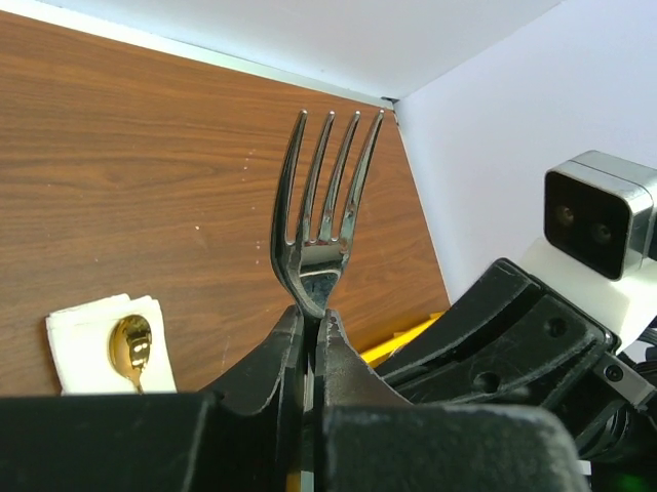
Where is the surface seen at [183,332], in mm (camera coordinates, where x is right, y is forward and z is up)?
(-156, 408, -85)

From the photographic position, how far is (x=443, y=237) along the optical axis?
2.900ft

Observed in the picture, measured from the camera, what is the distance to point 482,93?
797 mm

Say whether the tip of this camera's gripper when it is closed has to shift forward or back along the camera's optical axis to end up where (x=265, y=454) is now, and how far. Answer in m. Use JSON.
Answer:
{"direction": "back", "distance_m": 0.097}

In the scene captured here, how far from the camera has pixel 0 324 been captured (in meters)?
0.307

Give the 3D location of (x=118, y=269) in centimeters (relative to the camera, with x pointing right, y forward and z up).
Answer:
(-20.6, 37.8, -1.9)

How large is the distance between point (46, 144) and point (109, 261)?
0.120 metres

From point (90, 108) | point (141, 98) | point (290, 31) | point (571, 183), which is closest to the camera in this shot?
point (571, 183)

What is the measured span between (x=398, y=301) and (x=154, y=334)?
427 millimetres

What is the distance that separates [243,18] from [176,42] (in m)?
0.091

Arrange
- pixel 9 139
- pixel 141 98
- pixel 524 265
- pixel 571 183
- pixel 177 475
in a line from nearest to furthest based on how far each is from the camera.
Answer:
pixel 177 475
pixel 571 183
pixel 524 265
pixel 9 139
pixel 141 98

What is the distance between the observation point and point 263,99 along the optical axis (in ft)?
1.903

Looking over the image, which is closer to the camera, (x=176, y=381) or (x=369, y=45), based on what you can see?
(x=176, y=381)

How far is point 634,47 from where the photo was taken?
0.636m

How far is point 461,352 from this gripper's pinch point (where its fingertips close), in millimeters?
66

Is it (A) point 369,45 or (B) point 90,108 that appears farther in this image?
(A) point 369,45

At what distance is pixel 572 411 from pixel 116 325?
337mm

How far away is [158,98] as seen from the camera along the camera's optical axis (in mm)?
455

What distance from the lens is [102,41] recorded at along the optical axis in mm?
423

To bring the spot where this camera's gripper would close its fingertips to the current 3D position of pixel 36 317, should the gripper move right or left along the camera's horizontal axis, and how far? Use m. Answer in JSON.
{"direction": "left", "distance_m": 0.236}

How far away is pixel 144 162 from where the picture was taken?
1.392 feet

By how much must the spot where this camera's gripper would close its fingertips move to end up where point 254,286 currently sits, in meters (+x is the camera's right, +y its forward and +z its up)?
(-0.090, 0.337, -0.021)

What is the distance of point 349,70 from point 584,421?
2.269 ft

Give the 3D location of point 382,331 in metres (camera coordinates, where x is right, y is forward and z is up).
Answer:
(0.076, 0.642, -0.132)

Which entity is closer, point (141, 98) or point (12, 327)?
point (12, 327)

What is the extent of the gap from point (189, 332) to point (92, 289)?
10.1cm

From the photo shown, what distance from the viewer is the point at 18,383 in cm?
30.6
